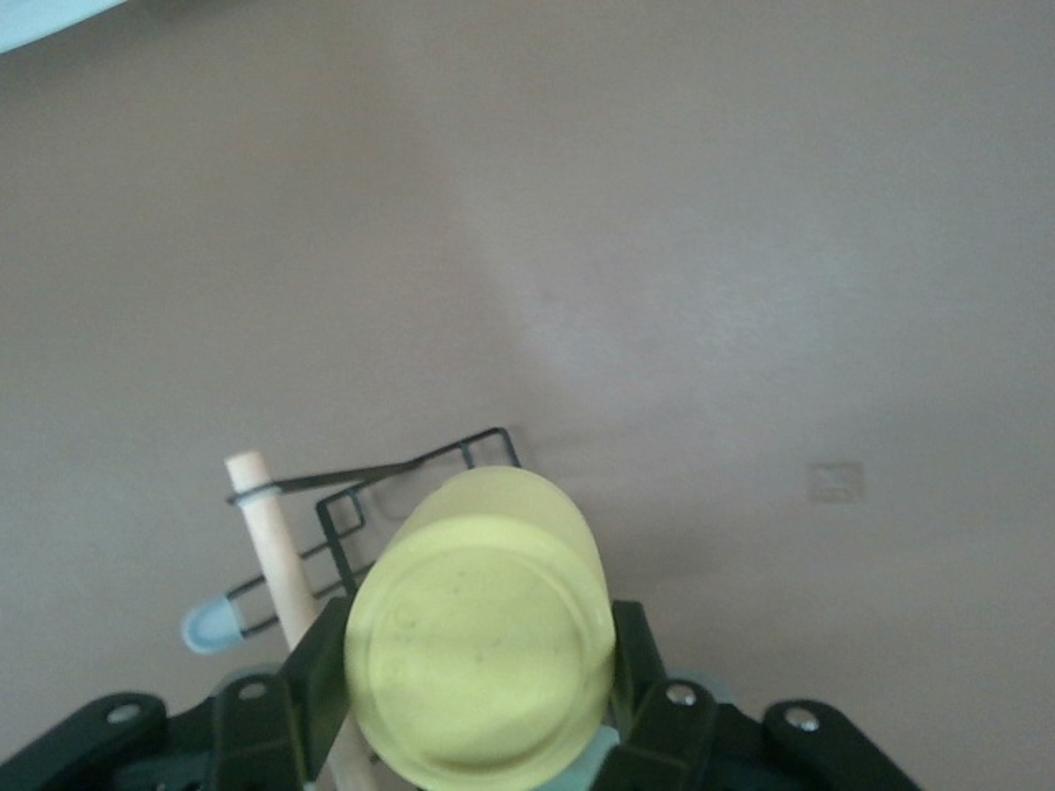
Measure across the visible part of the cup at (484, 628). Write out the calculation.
Actual size ≈ 5.6 cm
Edges: (346, 628), (614, 628)
Size in the image = 614 - 346 = 268 px
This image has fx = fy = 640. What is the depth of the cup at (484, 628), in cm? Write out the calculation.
Distance from the camera = focal length × actual size / size in the image = 640 × 5.6 / 268 = 13.4 cm
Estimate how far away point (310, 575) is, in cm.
41.0
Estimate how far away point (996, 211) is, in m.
0.355
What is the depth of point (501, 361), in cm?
39.7
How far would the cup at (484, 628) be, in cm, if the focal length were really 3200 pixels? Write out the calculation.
Distance from the camera = focal length × actual size / size in the image = 3200 × 5.6 / 268 = 66.9 cm
